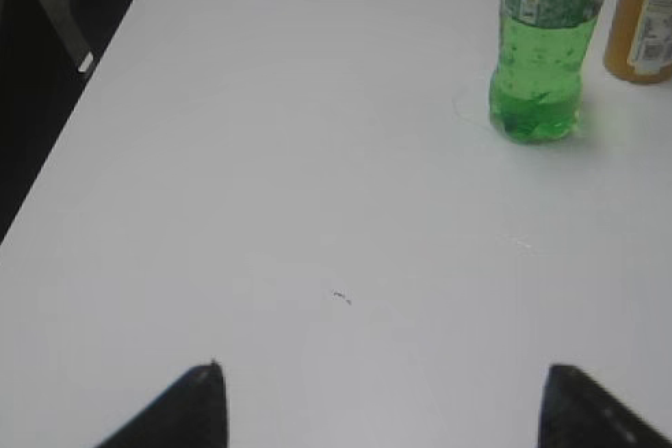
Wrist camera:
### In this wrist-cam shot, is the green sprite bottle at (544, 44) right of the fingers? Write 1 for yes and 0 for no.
1

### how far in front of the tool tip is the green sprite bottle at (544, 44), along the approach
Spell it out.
Thirty-two centimetres

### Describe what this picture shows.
Two bottles, one clear green and one orange-brown, stand near the top right of a mostly empty white surface, with dark gripper fingers at the bottom edge.

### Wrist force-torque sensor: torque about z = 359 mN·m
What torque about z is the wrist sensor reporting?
359 mN·m

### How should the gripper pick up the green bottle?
Grip it gently around its sides and keep it upright so it doesn't tip or get crushed.

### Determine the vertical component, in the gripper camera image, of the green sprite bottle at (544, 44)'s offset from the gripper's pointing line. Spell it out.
Up: four centimetres

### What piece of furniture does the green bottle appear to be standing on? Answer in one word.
Table

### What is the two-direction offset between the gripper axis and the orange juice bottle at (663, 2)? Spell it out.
Right: nineteen centimetres; up: six centimetres

